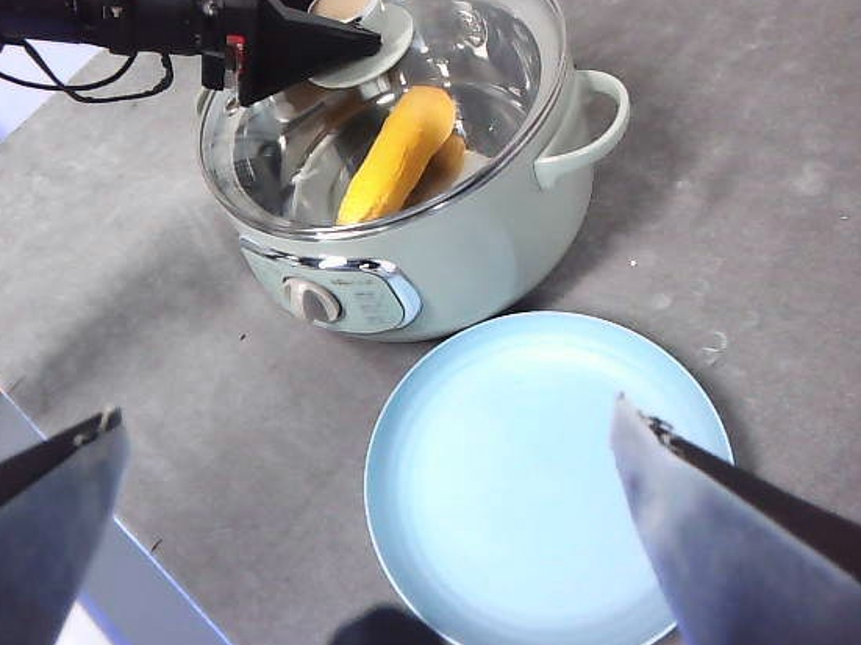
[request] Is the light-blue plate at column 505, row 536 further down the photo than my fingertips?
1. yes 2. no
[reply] 1
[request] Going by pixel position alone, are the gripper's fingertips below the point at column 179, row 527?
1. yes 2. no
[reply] 2
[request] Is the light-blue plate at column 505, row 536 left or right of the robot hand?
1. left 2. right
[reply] 2
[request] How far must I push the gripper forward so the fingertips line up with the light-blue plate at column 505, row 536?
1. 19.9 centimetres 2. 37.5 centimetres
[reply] 1
